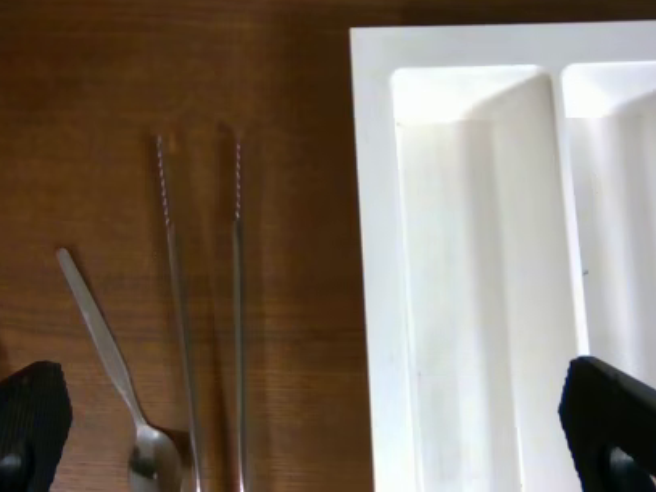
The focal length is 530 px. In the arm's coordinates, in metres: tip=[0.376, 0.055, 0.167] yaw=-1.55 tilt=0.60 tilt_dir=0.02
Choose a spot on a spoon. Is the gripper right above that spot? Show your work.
Spoon: pixel (161, 468)
Where the gripper would land: (315, 317)
Error right in the image ~ -0.075 m
Error up in the image ~ -0.073 m
Image right, in the arm's axes = (cos(yaw), sin(yaw)) = (cos(-1.55), sin(-1.55)) = (0.021, -1.000)
Image up, in the arm's axes = (-sin(yaw), cos(yaw)) = (1.000, 0.021)
Move = error right * image right + error up * image up = -0.075 * (0.021, -1.000) + (-0.073) * (1.000, 0.021) = (-0.075, 0.073) m
New position = tip + move = (0.376, 0.055) + (-0.075, 0.073) = (0.301, 0.128) m
Length of the move = sqrt((-0.075)**2 + 0.073**2) = 0.105 m
Lined up (within 0.02 m)? 0.105 >= 0.02, so no
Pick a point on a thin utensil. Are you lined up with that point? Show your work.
Thin utensil: pixel (161, 168)
Where the gripper would land: (315, 317)
Error right in the image ~ -0.081 m
Error up in the image ~ 0.076 m
Image right, in the arm's axes = (cos(yaw), sin(yaw)) = (cos(-1.55), sin(-1.55)) = (0.021, -1.000)
Image up, in the arm's axes = (-sin(yaw), cos(yaw)) = (1.000, 0.021)
Move = error right * image right + error up * image up = -0.081 * (0.021, -1.000) + 0.076 * (1.000, 0.021) = (0.074, 0.083) m
New position = tip + move = (0.376, 0.055) + (0.074, 0.083) = (0.450, 0.138) m
Length of the move = sqrt(0.074**2 + 0.083**2) = 0.111 m
Lined up (within 0.02 m)? 0.111 >= 0.02, so no
